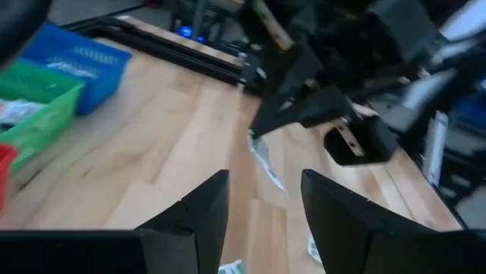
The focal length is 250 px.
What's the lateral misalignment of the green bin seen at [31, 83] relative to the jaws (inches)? left by 9.5 in
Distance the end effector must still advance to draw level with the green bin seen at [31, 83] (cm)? 17.2 cm
